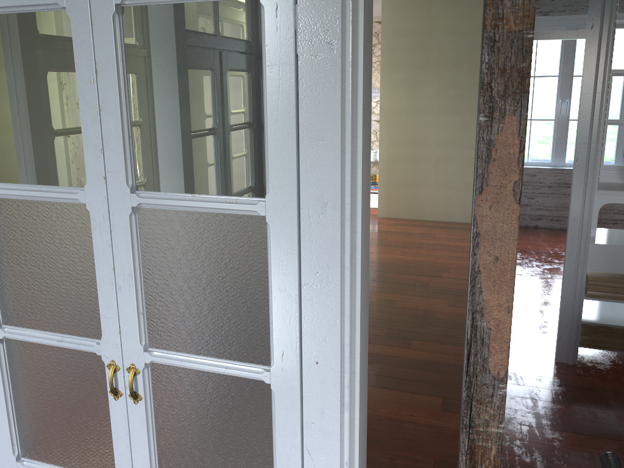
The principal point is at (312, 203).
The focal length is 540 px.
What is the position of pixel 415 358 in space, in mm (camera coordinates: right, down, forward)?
(728, 1080, 3780)

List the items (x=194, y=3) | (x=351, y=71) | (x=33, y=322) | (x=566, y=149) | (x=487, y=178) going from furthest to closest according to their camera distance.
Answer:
(x=566, y=149), (x=33, y=322), (x=194, y=3), (x=351, y=71), (x=487, y=178)

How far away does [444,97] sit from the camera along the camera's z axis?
283 inches

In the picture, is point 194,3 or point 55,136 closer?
point 194,3

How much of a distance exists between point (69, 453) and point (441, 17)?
6676 mm

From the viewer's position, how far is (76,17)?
4.24 feet

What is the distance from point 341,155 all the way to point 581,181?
2.81m

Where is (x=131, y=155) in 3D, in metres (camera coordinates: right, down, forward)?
(-0.45, -0.12, 1.34)

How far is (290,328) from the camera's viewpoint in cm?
129

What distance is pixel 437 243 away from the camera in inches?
255

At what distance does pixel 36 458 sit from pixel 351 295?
1198 millimetres

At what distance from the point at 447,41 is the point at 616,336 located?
457 cm

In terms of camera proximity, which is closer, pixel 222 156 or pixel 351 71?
pixel 351 71

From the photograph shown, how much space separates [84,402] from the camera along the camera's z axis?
1.57 metres

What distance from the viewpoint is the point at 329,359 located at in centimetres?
126

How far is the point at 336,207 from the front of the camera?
3.87 feet

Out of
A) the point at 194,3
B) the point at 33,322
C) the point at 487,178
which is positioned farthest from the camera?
the point at 33,322

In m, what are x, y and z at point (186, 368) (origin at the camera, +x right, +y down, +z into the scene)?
(-0.33, 0.44, 1.43)

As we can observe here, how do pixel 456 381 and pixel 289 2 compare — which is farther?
pixel 456 381

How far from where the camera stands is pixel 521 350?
387 cm

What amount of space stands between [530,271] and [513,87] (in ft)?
16.9

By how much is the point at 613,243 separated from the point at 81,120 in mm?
3337

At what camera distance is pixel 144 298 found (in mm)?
1424
